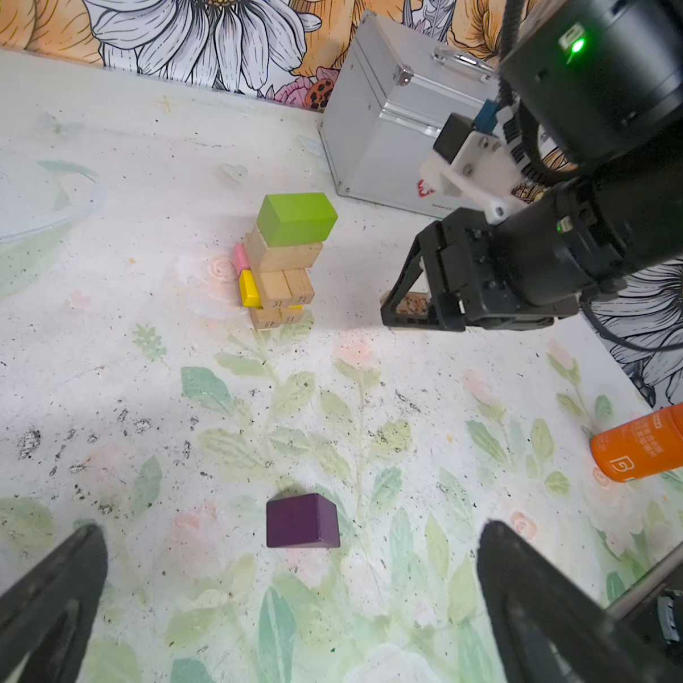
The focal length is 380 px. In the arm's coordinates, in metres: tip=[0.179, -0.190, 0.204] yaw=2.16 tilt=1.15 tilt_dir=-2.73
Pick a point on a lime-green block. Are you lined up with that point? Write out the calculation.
Lime-green block: at (295, 219)
Where the gripper would land if lowered straight down: (179, 608)
Error right in the image ~ 0.036 m
Error up in the image ~ 0.239 m
Image right, in the arm's axes = (cos(yaw), sin(yaw)) = (cos(2.16), sin(2.16)) = (-0.556, 0.831)
Image up, in the arm's axes = (-sin(yaw), cos(yaw)) = (-0.831, -0.556)
Move = error right * image right + error up * image up = 0.036 * (-0.556, 0.831) + 0.239 * (-0.831, -0.556) = (-0.219, -0.103) m
New position = tip + move = (0.179, -0.190) + (-0.219, -0.103) = (-0.040, -0.293) m
Distance to move = sqrt((-0.219)**2 + (-0.103)**2) = 0.242 m
Lined up (within 0.02 m)? 0.242 >= 0.02, so no
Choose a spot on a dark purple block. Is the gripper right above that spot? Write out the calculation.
Dark purple block: at (303, 520)
Where the gripper would land if lowered straight down: (179, 608)
Error right in the image ~ 0.074 m
Error up in the image ~ 0.047 m
Image right, in the arm's axes = (cos(yaw), sin(yaw)) = (cos(2.16), sin(2.16)) = (-0.556, 0.831)
Image up, in the arm's axes = (-sin(yaw), cos(yaw)) = (-0.831, -0.556)
Move = error right * image right + error up * image up = 0.074 * (-0.556, 0.831) + 0.047 * (-0.831, -0.556) = (-0.080, 0.035) m
New position = tip + move = (0.179, -0.190) + (-0.080, 0.035) = (0.099, -0.155) m
Distance to move = sqrt((-0.080)**2 + 0.035**2) = 0.087 m
Lined up (within 0.02 m)? 0.087 >= 0.02, so no
